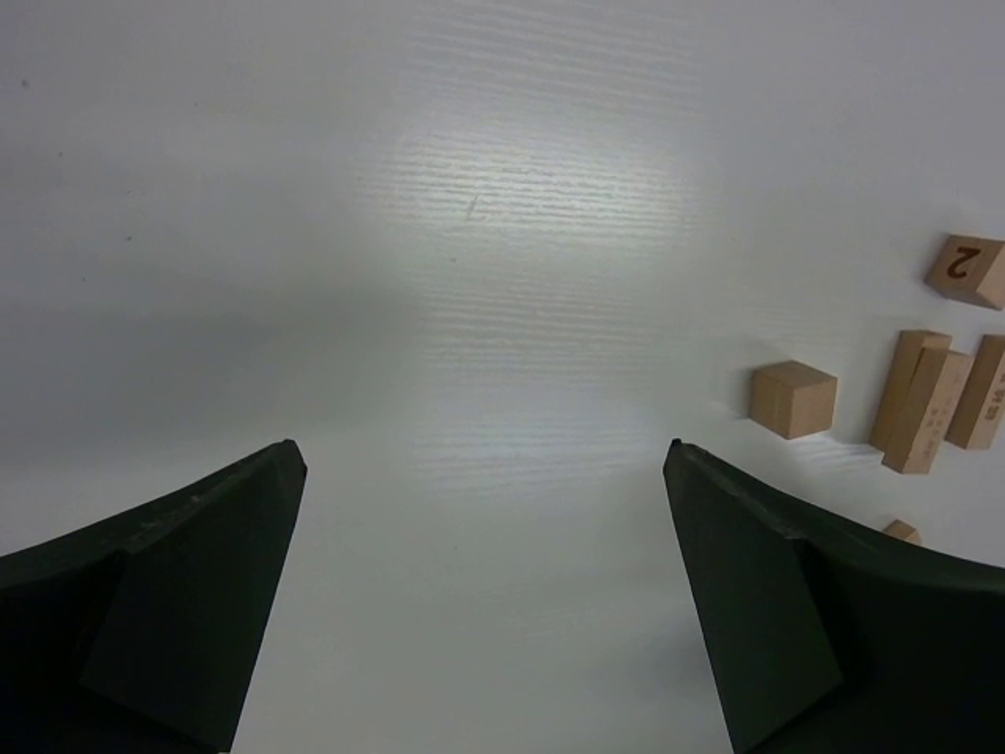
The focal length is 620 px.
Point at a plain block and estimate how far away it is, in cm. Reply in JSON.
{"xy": [913, 341], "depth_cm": 35.6}
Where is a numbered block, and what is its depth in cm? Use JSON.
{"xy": [968, 270], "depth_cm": 33.4}
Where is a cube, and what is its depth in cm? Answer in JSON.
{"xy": [793, 396], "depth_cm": 30.8}
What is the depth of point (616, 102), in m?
0.255
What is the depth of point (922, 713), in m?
0.061
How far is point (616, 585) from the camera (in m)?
0.351
